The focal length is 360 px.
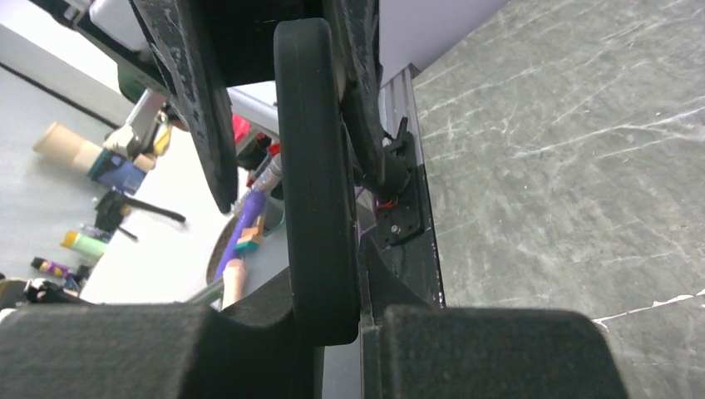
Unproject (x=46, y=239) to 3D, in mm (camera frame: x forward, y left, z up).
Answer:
(2214, 1937, -261)

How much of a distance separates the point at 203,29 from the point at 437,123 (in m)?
0.472

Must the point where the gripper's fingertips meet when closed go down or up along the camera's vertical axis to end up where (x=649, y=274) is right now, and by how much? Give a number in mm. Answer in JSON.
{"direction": "down", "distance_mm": 38}

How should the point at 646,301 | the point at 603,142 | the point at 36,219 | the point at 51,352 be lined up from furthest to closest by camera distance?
1. the point at 36,219
2. the point at 603,142
3. the point at 646,301
4. the point at 51,352

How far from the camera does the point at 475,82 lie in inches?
20.89

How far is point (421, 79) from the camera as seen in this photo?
0.651m

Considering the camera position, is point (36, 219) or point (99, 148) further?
point (99, 148)

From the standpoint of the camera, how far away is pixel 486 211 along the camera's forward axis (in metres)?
0.401

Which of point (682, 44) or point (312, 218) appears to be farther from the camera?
point (682, 44)

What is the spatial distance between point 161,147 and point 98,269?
1080 millimetres

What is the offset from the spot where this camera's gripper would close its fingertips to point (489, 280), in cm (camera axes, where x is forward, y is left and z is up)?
(20.8, -13.5, -6.3)

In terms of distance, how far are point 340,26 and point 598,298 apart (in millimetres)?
290

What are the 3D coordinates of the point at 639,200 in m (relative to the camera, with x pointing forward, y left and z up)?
(0.292, -0.230, -0.002)

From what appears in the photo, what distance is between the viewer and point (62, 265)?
84.73 inches

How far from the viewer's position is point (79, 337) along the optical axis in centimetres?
3.2

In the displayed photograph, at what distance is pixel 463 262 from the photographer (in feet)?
1.282

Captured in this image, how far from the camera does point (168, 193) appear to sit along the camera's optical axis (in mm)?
2590

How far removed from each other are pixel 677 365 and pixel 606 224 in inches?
4.41

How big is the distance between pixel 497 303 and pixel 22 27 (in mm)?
3468

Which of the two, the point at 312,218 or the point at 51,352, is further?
the point at 312,218

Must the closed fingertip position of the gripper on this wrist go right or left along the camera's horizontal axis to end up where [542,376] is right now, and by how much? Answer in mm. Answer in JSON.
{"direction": "right", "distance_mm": 21}

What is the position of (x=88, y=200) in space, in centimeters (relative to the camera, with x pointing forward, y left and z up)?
(246.5, 186.8, -2.1)

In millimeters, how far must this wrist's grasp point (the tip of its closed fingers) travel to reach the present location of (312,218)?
81

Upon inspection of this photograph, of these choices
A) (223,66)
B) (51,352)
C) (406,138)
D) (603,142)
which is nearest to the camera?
(51,352)

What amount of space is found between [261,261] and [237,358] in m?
0.747

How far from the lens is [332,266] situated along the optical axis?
2.72 inches

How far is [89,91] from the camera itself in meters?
2.737
